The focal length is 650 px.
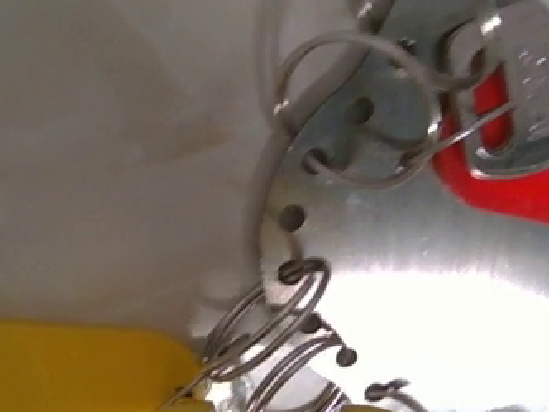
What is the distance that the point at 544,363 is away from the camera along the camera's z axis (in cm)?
12.4

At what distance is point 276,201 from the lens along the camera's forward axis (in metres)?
0.096

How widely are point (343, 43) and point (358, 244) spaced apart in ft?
0.103

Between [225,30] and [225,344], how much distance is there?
0.049m

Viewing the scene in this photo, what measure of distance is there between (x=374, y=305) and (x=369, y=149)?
27 mm

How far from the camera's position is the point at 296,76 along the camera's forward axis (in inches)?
3.63

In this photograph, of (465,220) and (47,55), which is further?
(465,220)

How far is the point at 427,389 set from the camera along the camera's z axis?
11.8 cm

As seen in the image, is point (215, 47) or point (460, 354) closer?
point (215, 47)

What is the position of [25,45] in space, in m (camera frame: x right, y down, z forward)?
(-0.031, -0.020, 0.081)

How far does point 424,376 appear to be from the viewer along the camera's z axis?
0.117 meters

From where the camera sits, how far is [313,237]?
0.101 metres

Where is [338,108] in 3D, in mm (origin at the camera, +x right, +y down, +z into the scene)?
(9, -14, 94)

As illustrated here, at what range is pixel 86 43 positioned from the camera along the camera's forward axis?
3.28 inches

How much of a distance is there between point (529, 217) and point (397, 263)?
23 millimetres

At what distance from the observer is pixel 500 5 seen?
96mm

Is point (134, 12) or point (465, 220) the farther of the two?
point (465, 220)

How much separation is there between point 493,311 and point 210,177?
0.058 metres

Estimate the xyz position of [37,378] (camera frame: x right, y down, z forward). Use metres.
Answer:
(-0.035, 0.025, 0.095)

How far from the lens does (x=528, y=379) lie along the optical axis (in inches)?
4.88
